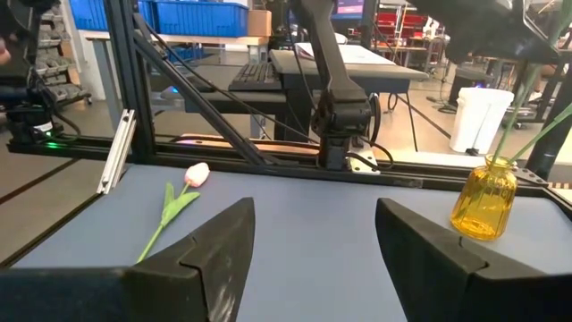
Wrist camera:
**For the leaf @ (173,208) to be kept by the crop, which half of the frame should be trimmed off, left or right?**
right

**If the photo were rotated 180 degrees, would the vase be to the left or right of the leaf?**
left

